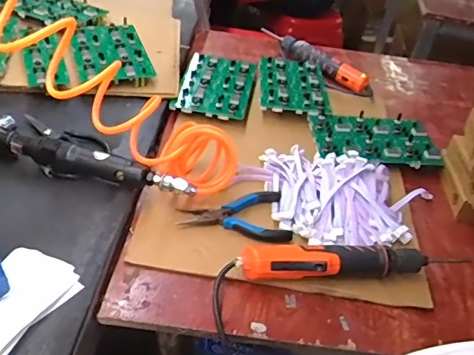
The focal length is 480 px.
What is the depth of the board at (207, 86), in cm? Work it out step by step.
Edges: (181, 81), (251, 94)
Real size across the view ≈ 13.5 cm
Apparent size = √((251 - 181)² + (94 - 81)²) = 71 px
Distance = focal length × real size / apparent size = 480 × 13.5 / 71 = 91.3 cm
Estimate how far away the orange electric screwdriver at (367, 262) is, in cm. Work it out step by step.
Edges: (236, 260), (470, 260)
Real size across the view ≈ 29.0 cm
Apparent size = 470 - 236 = 234 px
Distance = focal length × real size / apparent size = 480 × 29.0 / 234 = 59.5 cm
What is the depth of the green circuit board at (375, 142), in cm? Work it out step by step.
Edges: (312, 134), (438, 148)
Real size across the view ≈ 22.1 cm
Apparent size = √((438 - 312)² + (148 - 134)²) = 127 px
Distance = focal length × real size / apparent size = 480 × 22.1 / 127 = 83.5 cm
